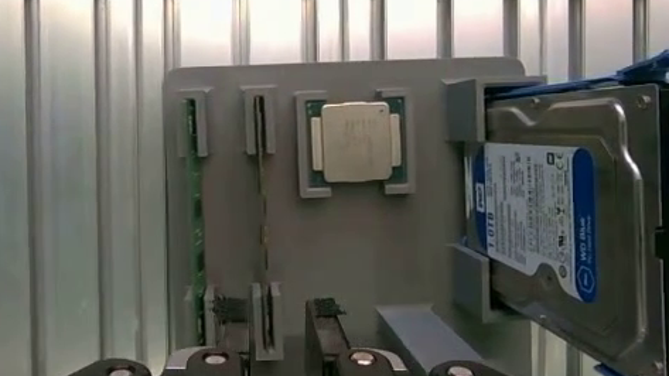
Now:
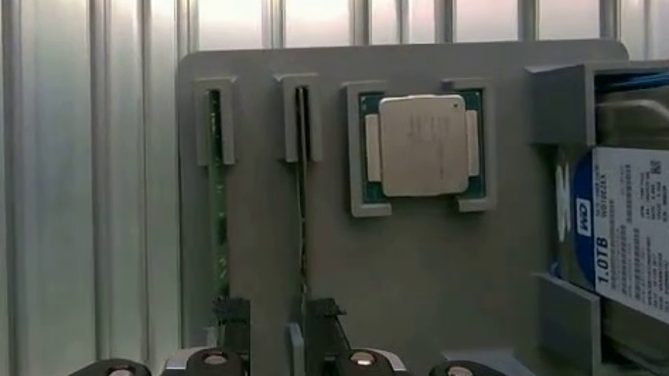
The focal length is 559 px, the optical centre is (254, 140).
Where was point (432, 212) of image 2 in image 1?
[365, 194]
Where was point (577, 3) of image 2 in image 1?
[485, 26]
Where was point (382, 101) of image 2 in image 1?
[324, 107]
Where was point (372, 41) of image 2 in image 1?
[319, 58]
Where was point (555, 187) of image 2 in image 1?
[464, 175]
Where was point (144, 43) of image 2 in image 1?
[138, 60]
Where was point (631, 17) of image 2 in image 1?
[529, 37]
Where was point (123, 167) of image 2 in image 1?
[121, 159]
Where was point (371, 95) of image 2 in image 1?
[315, 102]
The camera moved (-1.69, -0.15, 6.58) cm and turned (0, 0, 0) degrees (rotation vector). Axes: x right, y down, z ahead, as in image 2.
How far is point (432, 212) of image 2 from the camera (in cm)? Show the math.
Match in image 1: (365, 194)
Lens distortion: small
Corrected for the turn = (365, 194) rotated by (0, 0, 0) degrees = (365, 194)
Shift in x = 365 - 432 = -67 px
Pixels from centre = 365 - 254 = 111 px
Depth = (focal length * move right - pixels from centre * move ahead) / shift = (559 * (-1.69) - 111 * 6.58) / (-67) = (-944.71 - 730.38) / (-67) = -1675.09 / (-67) = 25.0 cm
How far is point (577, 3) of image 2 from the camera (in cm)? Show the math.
Match in image 1: (485, 26)
Lens distortion: small
Corrected for the turn = (485, 26) rotated by (0, 0, 0) degrees = (485, 26)
Shift in x = 485 - 577 = -92 px
Pixels from centre = 485 - 254 = 231 px
Depth = (focal length * move right - pixels from centre * move ahead) / shift = (559 * (-1.69) - 231 * 6.58) / (-92) = (-944.71 - 1519.98) / (-92) = -2464.69 / (-92) = 26.8 cm
